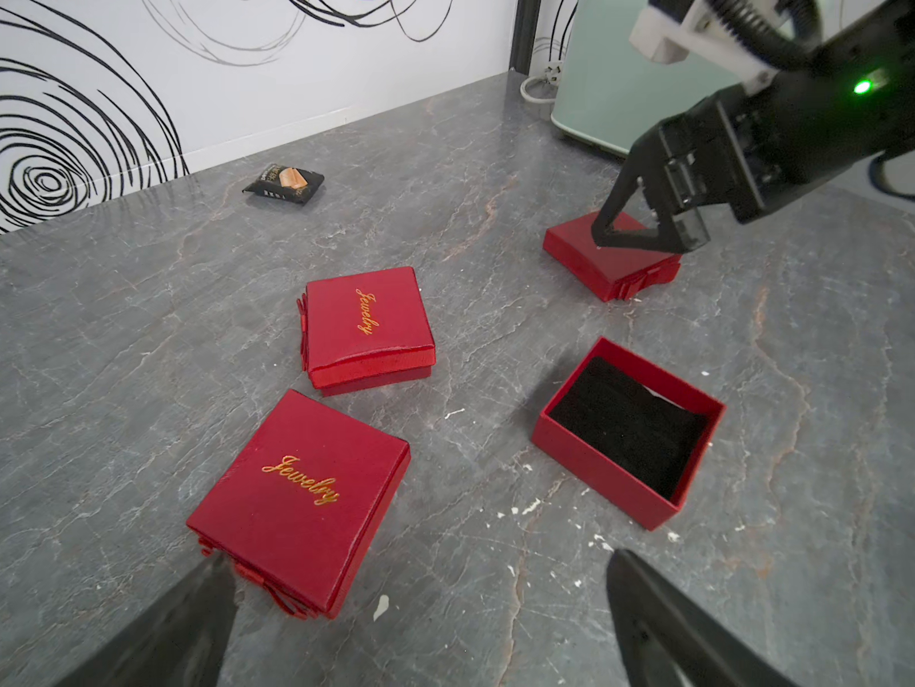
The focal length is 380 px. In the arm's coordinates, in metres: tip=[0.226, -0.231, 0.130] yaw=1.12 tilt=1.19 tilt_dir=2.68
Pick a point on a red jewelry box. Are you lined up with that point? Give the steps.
Red jewelry box: at (294, 528)
Where the gripper would land if lowered straight down: (414, 637)
Error right in the picture ≈ -0.060 m
Error up in the picture ≈ 0.037 m
Picture right, in the arm's axes = (cos(yaw), sin(yaw)) = (cos(1.12), sin(1.12)) = (0.436, 0.900)
Picture up, in the arm's axes = (-sin(yaw), cos(yaw)) = (-0.900, 0.436)
Move = error right × picture right + error up × picture up = -0.060 × (0.436, 0.900) + 0.037 × (-0.900, 0.436) = (-0.059, -0.038) m
New position = tip + move = (0.226, -0.231) + (-0.059, -0.038) = (0.167, -0.269) m
Length of the move = √((-0.059)² + (-0.038)²) = 0.070 m
Lined up (within 0.02 m)? 0.070 ≥ 0.02, so no
